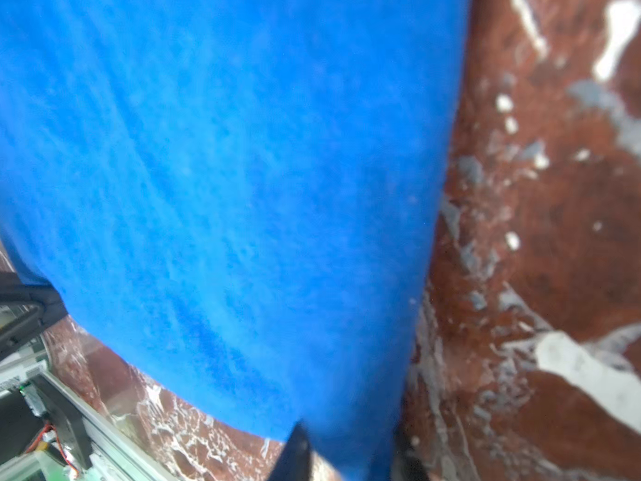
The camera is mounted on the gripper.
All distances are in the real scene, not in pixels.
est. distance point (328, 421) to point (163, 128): 8.5 centimetres.
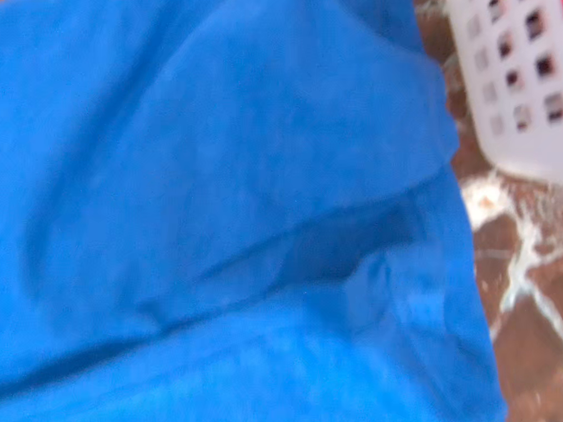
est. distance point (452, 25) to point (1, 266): 18.6 centimetres.
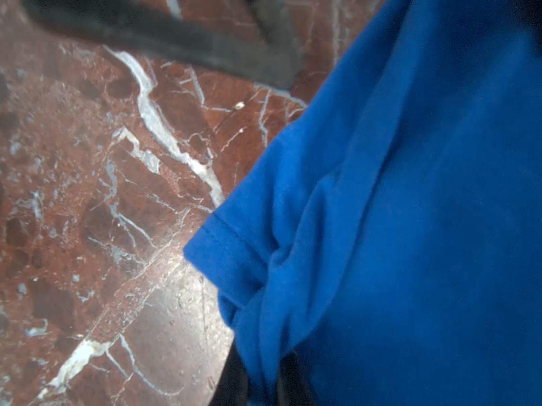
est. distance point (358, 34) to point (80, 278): 19.6 centimetres.
